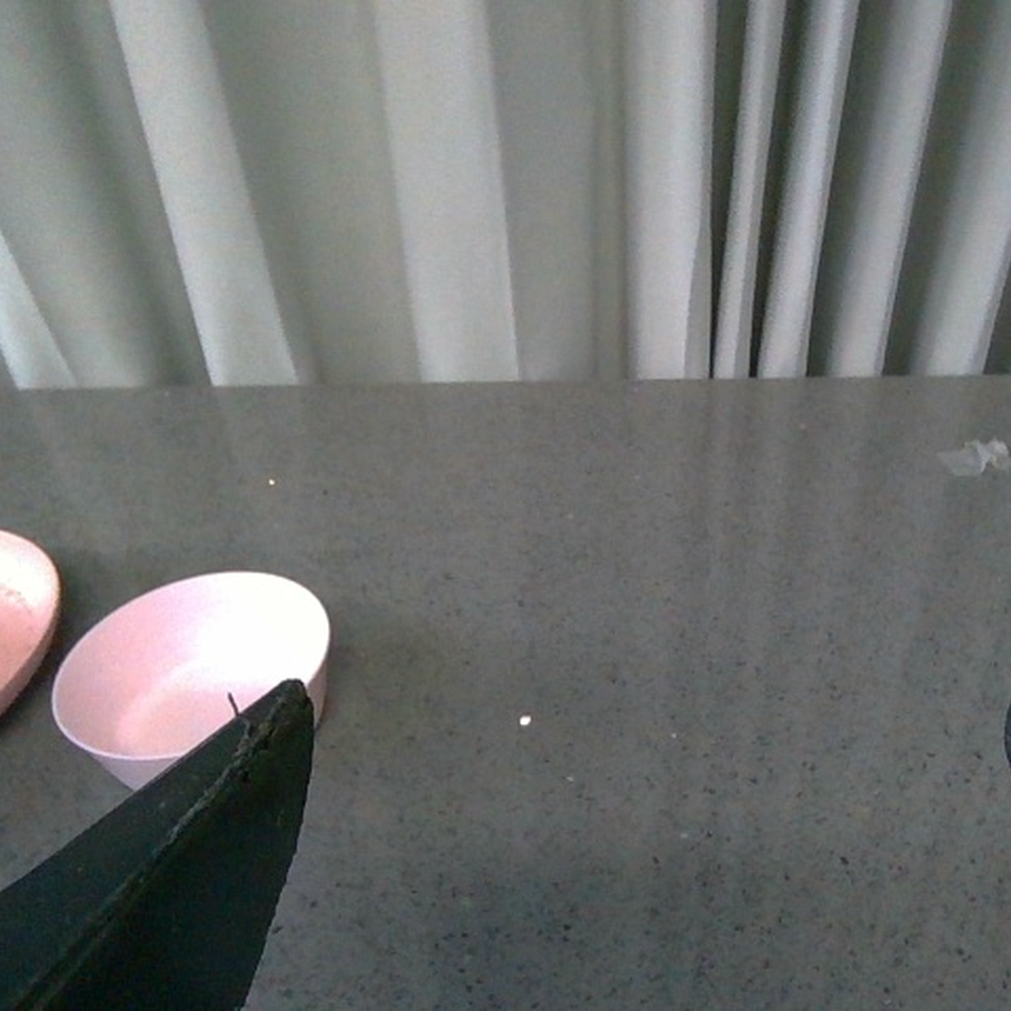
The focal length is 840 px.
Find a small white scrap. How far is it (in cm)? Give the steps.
Pixel: (965, 462)
Endpoints: (940, 458), (1009, 458)
Span in pixels = 1009 − 940 = 69 px
True span ≈ 5.3 cm
Distance from the camera = focal length × true span ÷ span in pixels = 840 × 5.3 ÷ 69 = 64.5 cm
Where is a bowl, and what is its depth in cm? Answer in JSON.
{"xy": [199, 647], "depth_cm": 43.2}
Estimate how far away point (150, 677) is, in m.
0.417
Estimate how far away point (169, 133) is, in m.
0.615
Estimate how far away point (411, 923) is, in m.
0.319
